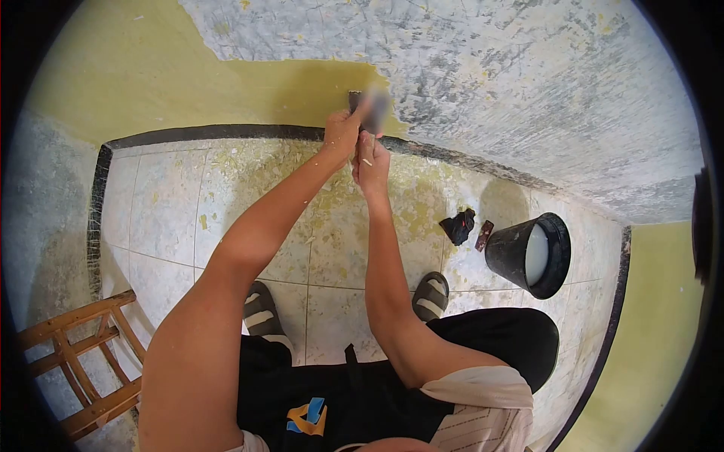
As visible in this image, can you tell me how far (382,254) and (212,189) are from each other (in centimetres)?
56.5

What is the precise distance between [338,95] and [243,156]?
39.1 centimetres

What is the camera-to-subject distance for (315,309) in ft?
2.107

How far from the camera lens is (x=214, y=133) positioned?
0.593 meters

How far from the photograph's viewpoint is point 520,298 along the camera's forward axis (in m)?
0.691

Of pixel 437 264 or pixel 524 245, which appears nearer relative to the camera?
pixel 524 245

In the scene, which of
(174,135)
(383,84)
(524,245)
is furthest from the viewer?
(174,135)

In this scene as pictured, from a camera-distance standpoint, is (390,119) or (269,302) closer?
(390,119)

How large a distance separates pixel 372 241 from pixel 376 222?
0.040m

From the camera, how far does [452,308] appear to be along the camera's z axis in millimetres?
670

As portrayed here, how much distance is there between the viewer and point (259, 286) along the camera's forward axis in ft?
1.949

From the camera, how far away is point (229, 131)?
1.905ft

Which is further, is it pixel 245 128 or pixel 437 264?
pixel 437 264

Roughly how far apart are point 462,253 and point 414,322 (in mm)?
417

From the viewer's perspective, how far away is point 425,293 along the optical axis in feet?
2.024

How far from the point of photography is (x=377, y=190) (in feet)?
1.448

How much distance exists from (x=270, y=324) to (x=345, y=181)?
0.464 metres

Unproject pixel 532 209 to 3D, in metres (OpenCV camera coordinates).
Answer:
(0.682, -0.067, 0.712)

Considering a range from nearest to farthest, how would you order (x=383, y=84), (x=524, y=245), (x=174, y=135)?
(x=383, y=84) < (x=524, y=245) < (x=174, y=135)

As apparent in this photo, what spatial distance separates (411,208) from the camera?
669 millimetres

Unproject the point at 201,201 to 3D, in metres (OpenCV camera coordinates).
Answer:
(-0.499, -0.080, 0.617)

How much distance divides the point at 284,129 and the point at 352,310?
55.5cm

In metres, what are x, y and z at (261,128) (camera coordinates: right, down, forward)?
(-0.274, -0.279, 0.576)
